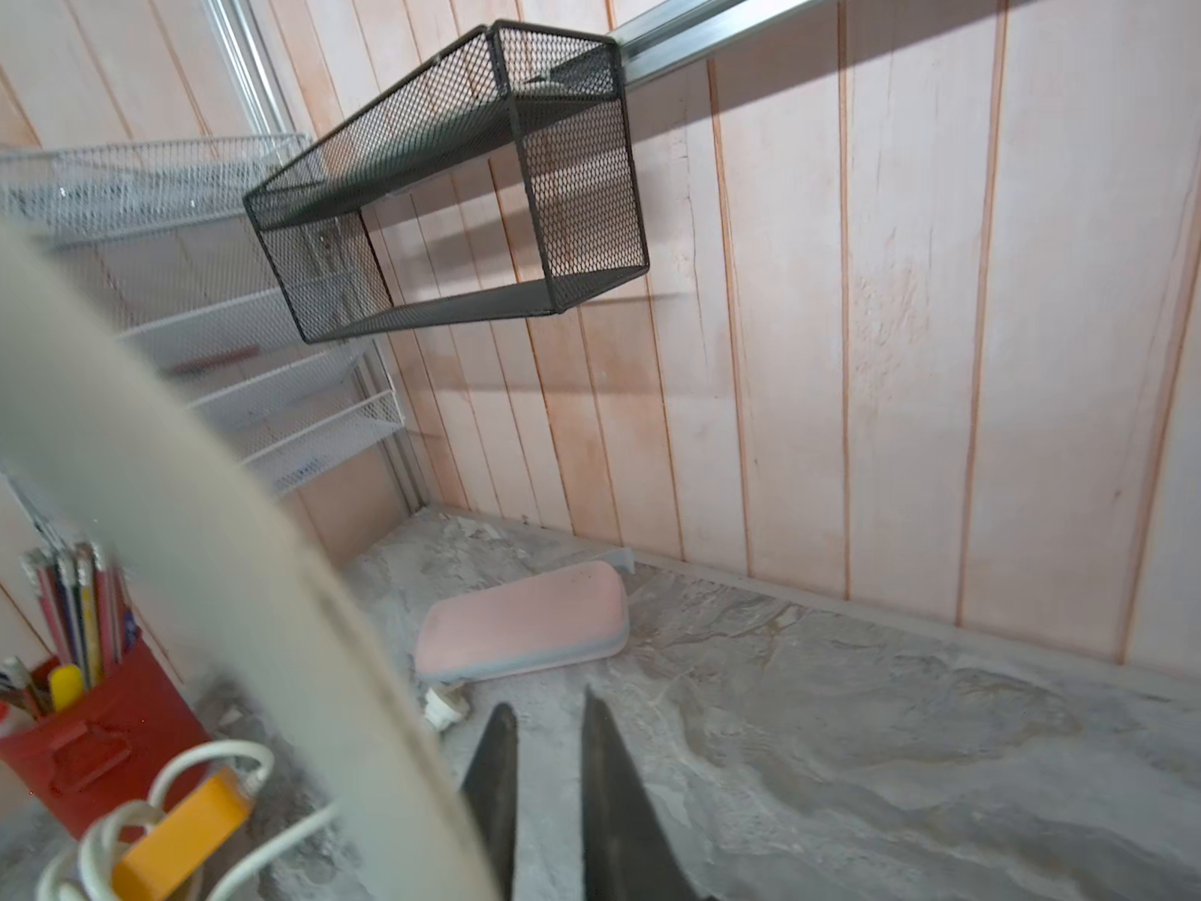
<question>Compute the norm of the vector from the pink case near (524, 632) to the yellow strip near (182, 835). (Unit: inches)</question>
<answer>Measured in 3D, the distance from the pink case near (524, 632) to the yellow strip near (182, 835) is 8.9 in.</answer>
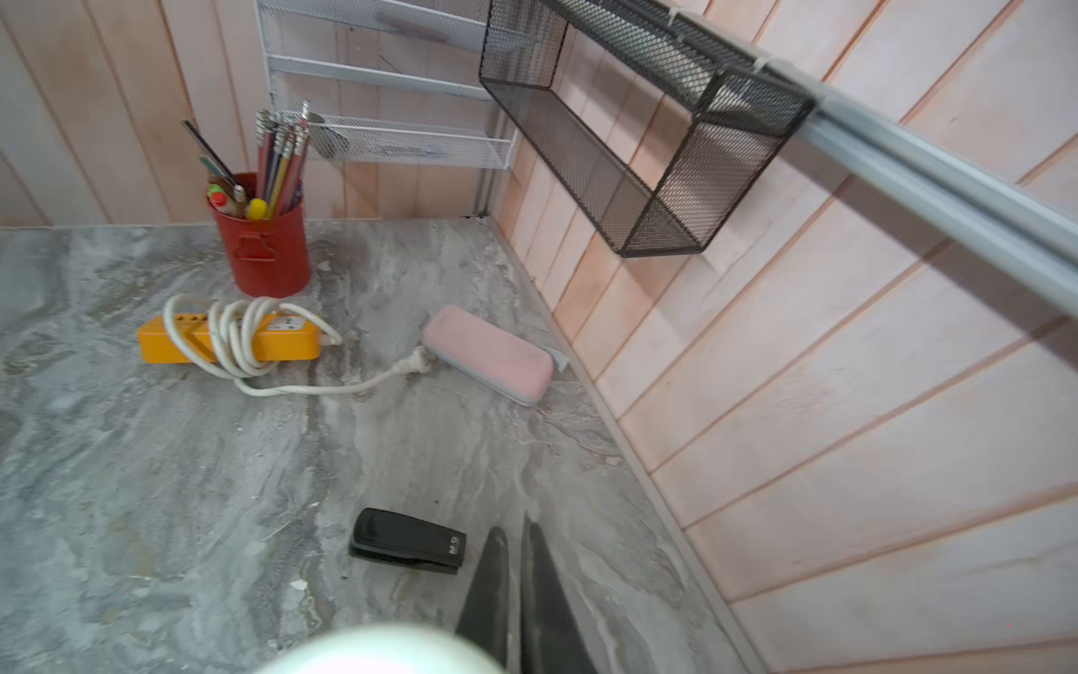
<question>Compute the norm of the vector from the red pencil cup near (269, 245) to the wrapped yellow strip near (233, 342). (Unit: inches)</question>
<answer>Measured in 3D, the distance from the red pencil cup near (269, 245) to the wrapped yellow strip near (233, 342) is 4.8 in.</answer>
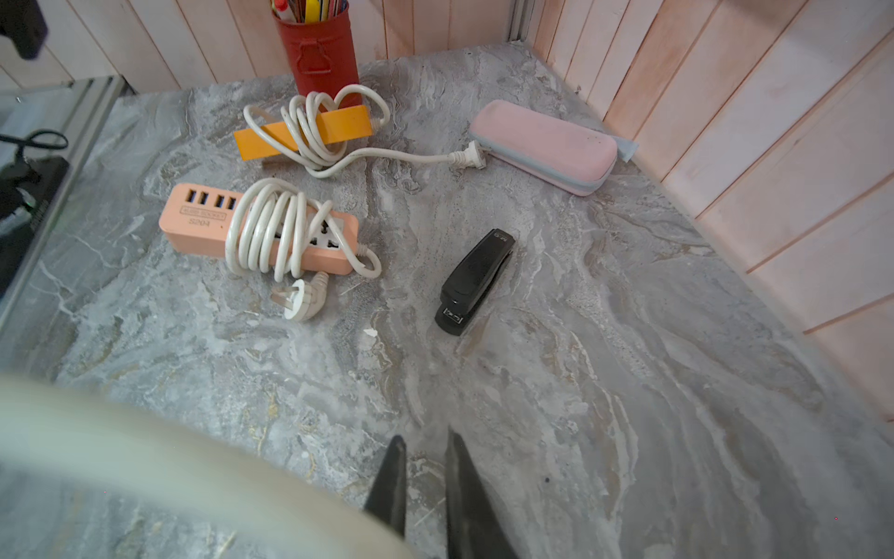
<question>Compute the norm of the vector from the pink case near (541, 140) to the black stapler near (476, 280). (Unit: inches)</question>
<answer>Measured in 3D, the distance from the pink case near (541, 140) to the black stapler near (476, 280) is 8.3 in.</answer>
